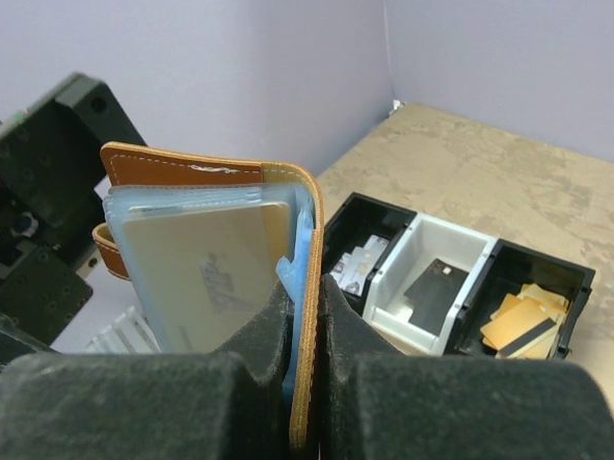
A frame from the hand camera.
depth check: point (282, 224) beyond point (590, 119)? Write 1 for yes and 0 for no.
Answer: 0
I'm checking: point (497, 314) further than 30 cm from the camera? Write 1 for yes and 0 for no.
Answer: 1
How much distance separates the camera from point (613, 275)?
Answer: around 56.3 cm
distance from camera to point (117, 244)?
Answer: around 14.4 cm
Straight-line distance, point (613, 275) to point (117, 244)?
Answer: around 65.5 cm
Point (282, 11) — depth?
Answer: around 68.9 cm
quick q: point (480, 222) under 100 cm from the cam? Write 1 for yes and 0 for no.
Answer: 1
